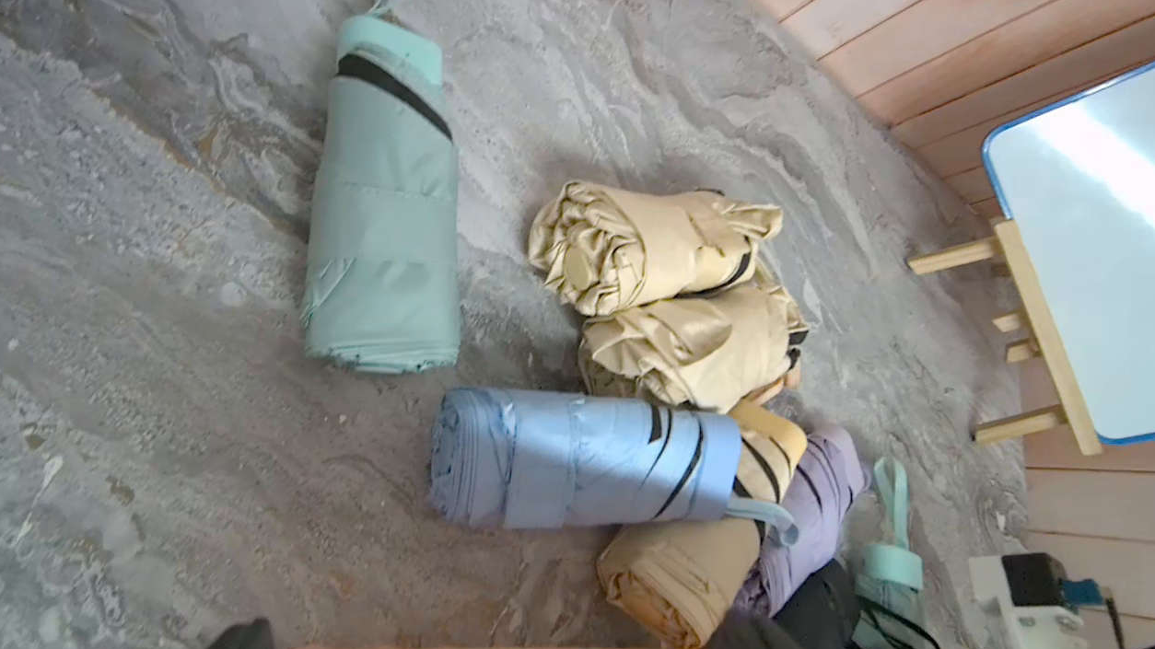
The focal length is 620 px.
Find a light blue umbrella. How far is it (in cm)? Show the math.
Position in the image: (379, 281)
Edges: (324, 149), (454, 146)
Size in the image = √((454 - 324)² + (149 - 146)²) = 130 px
Real size ≈ 5.9 cm
Depth = focal length · real size / size in the image = 620 · 5.9 / 130 = 28.1 cm
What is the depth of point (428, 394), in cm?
30.5
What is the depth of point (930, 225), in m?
0.637
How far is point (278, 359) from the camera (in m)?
0.269
